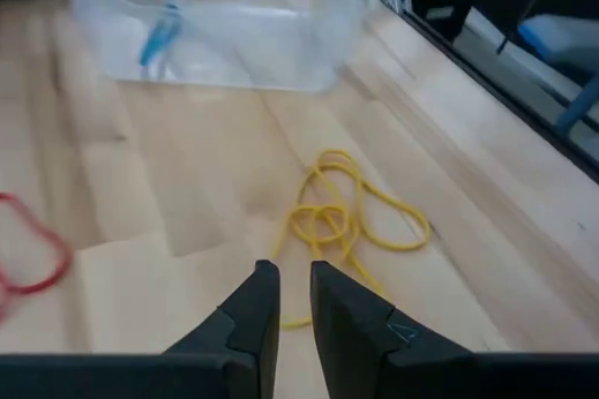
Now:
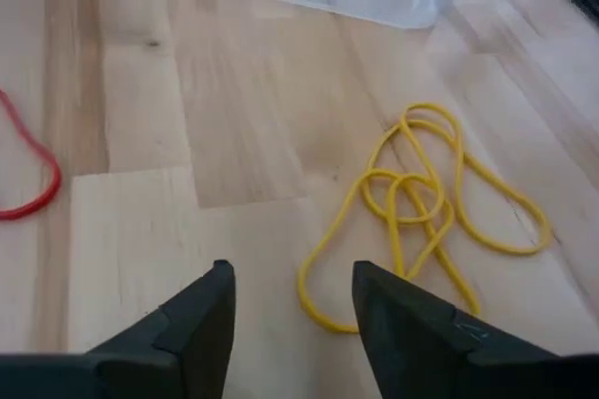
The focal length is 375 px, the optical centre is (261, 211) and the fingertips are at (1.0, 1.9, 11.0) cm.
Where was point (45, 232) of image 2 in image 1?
[65, 296]
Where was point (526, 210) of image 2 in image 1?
[412, 216]
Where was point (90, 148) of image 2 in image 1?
[86, 226]
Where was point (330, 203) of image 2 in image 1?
[269, 237]
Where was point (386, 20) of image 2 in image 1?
[297, 87]
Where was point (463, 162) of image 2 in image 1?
[362, 188]
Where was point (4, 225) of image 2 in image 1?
[33, 296]
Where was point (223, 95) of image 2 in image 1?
[179, 169]
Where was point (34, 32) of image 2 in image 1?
[25, 144]
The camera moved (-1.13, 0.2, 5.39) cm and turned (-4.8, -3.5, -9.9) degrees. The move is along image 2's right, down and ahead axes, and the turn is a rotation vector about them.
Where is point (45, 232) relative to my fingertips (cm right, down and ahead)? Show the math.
Same point in image 1: (65, 296)
Lens distortion: small
Without the rotation = (65, 296) rotated by (4.8, 3.5, 9.9) degrees = (87, 230)
Disparity in x = 87 - 45 = 42 px
Pixels from centre = 87 - 261 = -174 px
Depth = (focal length * move right - pixels from centre * move ahead) / disparity = (375 * (-1.13) - (-174) * 5.39) / 42 = (-423.75 - (-937.86)) / 42 = 514.11 / 42 = 12.2 cm
Right of the camera = (x - centre x) * depth / focal length = (45 - 261) * 12.2 / 375 = -7.0 cm
Down from the camera = (y - centre y) * depth / focal length = (232 - 211) * 12.2 / 375 = 0.7 cm
From the fingertips = (right, down, depth) - fingertips = (-7.0, 0.7, 12.2) - (1.0, 1.9, 11.0) = (-8.0, -1.2, 1.2) cm
Between the fingers? no
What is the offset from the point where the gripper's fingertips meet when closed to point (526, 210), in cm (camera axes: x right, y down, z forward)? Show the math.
Same point in image 1: (412, 216)
Lens distortion: small
Without the rotation = (412, 216) rotated by (4.8, 3.5, 9.9) degrees = (439, 213)
Disparity in x = 439 - 526 = -87 px
Pixels from centre = 439 - 261 = 178 px
Depth = (focal length * move right - pixels from centre * move ahead) / disparity = (375 * (-1.13) - 178 * 5.39) / (-87) = (-423.75 - 959.42) / (-87) = -1383.17 / (-87) = 15.9 cm
Right of the camera ~ 11.4 cm
Down from the camera ~ 0.0 cm
From the fingertips = (right, down, depth) - fingertips = (11.4, 0.0, 15.9) - (1.0, 1.9, 11.0) = (10.4, -1.9, 4.9) cm
Between the fingers? no
